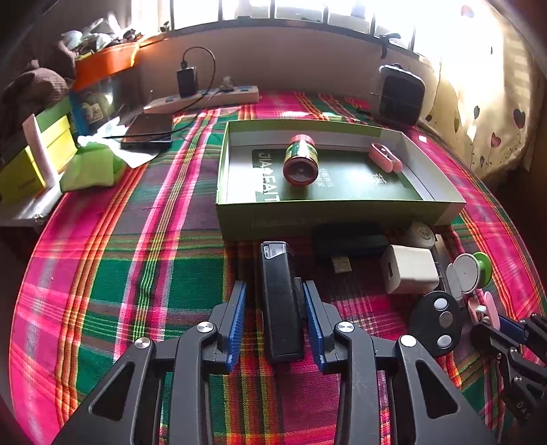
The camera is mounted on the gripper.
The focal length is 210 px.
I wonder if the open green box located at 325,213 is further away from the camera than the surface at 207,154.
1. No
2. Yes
1
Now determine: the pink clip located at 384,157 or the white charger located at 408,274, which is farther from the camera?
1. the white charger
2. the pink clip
2
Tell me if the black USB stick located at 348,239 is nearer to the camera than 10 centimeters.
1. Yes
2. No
2
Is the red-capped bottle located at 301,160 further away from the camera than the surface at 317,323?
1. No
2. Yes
2
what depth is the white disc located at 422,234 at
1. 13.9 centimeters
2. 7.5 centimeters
1
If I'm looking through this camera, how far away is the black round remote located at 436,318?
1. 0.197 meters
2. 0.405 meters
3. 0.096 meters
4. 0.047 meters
3
